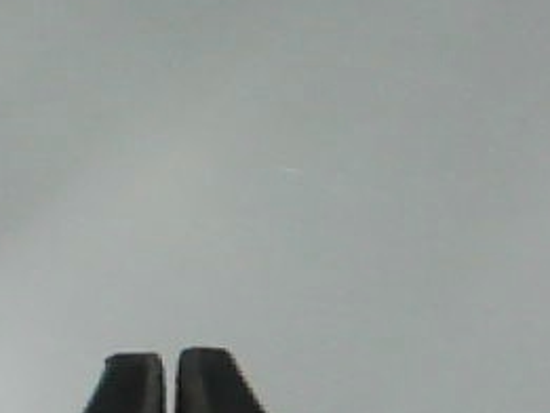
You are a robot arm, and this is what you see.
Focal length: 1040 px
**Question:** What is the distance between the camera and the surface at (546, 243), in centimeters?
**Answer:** 149.6 centimeters

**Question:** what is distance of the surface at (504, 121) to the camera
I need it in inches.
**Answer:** 65.6 inches

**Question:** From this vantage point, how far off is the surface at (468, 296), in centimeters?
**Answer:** 141.6 centimeters

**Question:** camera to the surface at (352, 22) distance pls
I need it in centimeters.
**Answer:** 181.2 centimeters

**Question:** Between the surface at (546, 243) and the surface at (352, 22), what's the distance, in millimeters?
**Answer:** 542 millimeters

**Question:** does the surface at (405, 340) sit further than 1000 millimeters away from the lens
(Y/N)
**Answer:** Y

